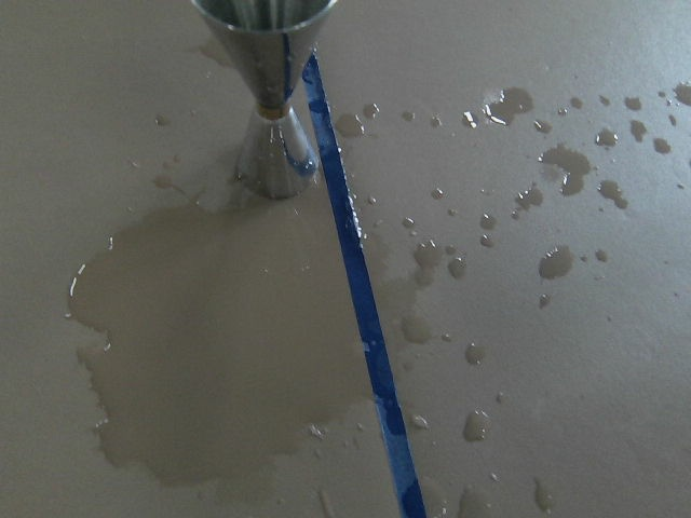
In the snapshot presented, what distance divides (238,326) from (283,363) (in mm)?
27

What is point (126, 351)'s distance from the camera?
222 mm

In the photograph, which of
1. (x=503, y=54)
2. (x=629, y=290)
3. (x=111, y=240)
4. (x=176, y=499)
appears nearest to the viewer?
(x=176, y=499)

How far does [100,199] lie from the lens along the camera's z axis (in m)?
0.237

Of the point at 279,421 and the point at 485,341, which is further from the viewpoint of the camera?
the point at 485,341

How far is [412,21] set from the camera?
0.938 ft

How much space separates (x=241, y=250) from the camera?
0.786 feet

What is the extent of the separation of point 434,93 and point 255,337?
162mm

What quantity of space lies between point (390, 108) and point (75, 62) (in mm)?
163

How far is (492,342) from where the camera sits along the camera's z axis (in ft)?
0.798

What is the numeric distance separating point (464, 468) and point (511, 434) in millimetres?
27

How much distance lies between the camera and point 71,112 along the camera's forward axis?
0.246 metres

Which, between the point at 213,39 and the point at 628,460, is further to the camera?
the point at 213,39

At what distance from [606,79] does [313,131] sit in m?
0.176

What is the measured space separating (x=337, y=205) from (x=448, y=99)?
0.292ft

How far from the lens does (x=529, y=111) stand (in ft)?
0.919

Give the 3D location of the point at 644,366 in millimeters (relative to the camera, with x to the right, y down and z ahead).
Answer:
(149, 52, 250)

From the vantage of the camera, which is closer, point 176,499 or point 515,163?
point 176,499

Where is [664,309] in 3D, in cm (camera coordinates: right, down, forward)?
(16.5, 2.5, 25.9)

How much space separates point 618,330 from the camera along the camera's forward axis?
0.253 meters

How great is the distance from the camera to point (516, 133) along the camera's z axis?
0.275 meters

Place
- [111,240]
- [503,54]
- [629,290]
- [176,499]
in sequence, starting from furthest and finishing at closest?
[503,54] > [629,290] > [111,240] > [176,499]

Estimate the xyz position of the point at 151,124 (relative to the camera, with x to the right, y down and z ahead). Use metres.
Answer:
(-0.097, -0.068, 0.250)
